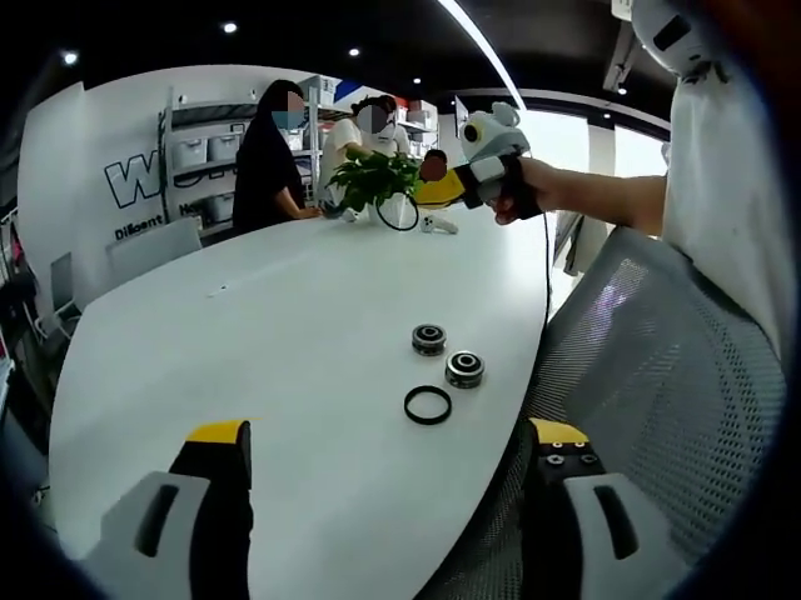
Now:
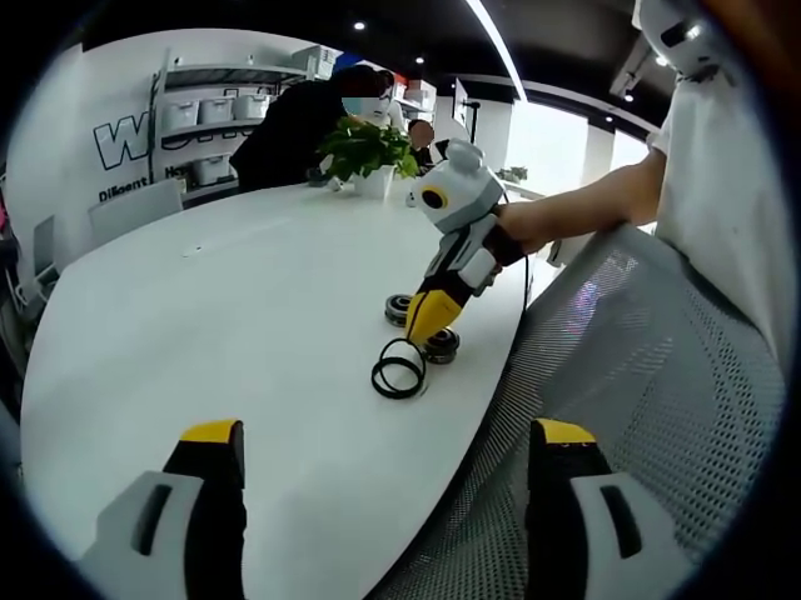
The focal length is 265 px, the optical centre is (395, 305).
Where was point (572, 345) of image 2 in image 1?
[593, 355]
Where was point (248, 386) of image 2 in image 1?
[284, 421]
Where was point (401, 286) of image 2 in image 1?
[424, 315]
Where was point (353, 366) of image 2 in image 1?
[383, 398]
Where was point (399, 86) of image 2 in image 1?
[401, 109]
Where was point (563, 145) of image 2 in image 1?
[567, 150]
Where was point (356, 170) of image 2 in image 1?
[369, 200]
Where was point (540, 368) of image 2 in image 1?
[563, 382]
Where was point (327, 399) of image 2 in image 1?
[361, 428]
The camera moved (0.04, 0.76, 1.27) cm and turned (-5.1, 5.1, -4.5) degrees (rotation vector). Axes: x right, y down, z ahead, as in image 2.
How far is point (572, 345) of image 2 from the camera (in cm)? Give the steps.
In image 1: (593, 355)
Lens distortion: too large to triangulate
Depth by eye ≈ 21.4 cm
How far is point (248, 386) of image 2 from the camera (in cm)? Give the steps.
In image 1: (284, 421)
Lens distortion: too large to triangulate
Depth by eye ≈ 19.9 cm
